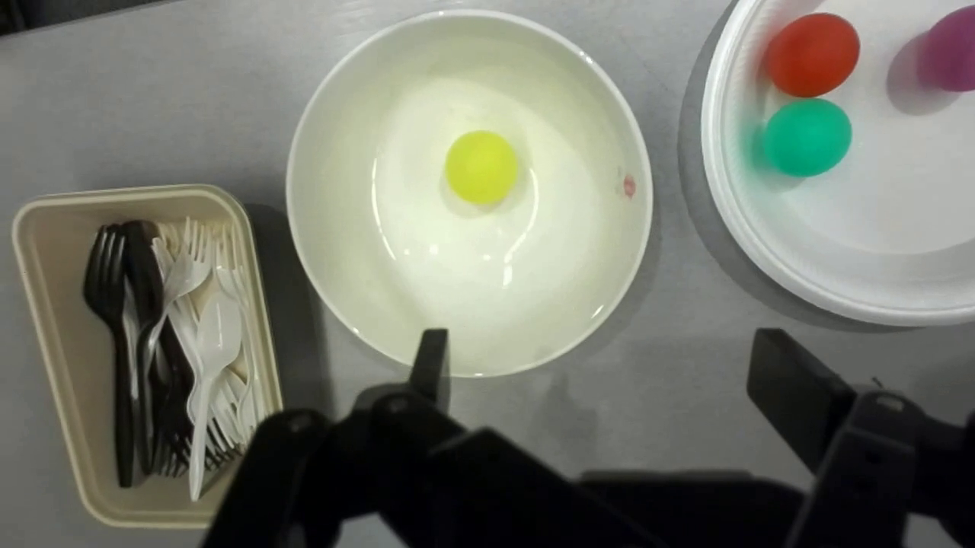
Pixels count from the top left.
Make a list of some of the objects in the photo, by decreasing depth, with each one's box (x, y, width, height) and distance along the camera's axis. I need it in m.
1. white plastic spoon: [189, 292, 54, 210]; 0.372 m
2. black plastic fork: [83, 225, 52, 263]; 0.366 m
3. white plastic fork: [144, 218, 67, 145]; 0.365 m
4. beige rectangular container: [13, 185, 270, 343]; 0.348 m
5. white bowl: [287, 11, 366, 365]; 0.326 m
6. white plate: [702, 0, 273, 325]; 0.308 m
7. yellow ball: [446, 131, 72, 73]; 0.292 m
8. green egg: [763, 99, 89, 78]; 0.272 m
9. red egg: [764, 14, 97, 83]; 0.265 m

